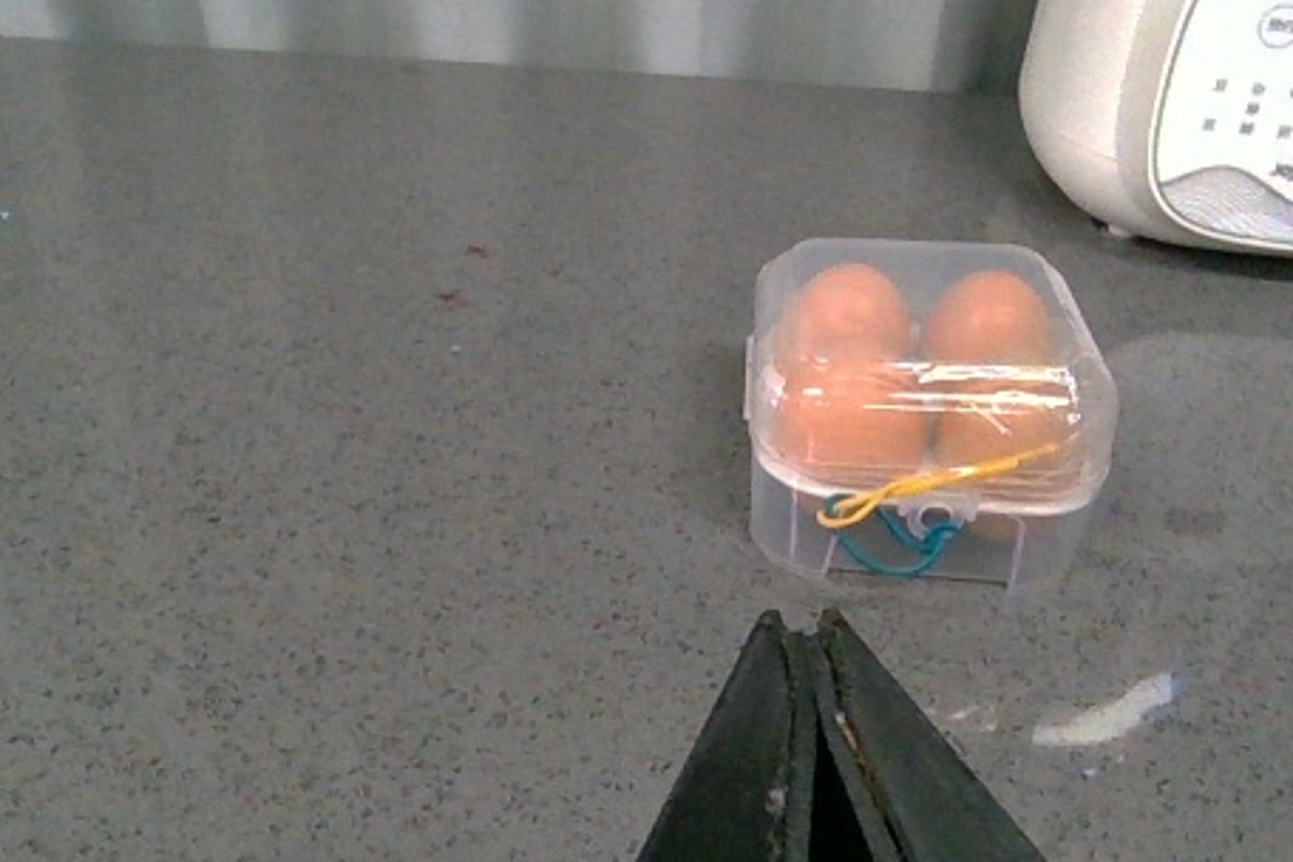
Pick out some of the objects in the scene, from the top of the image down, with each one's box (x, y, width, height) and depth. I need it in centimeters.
- clear plastic container: [746, 238, 371, 346]; 30.3 cm
- orange egg: [780, 264, 133, 93]; 34.3 cm
- orange egg: [922, 269, 130, 97]; 34.2 cm
- orange egg: [771, 357, 156, 128]; 30.2 cm
- orange egg: [933, 380, 142, 91]; 30.2 cm
- yellow rubber band: [817, 442, 246, 88]; 30.6 cm
- blue rubber band: [825, 496, 136, 82]; 31.3 cm

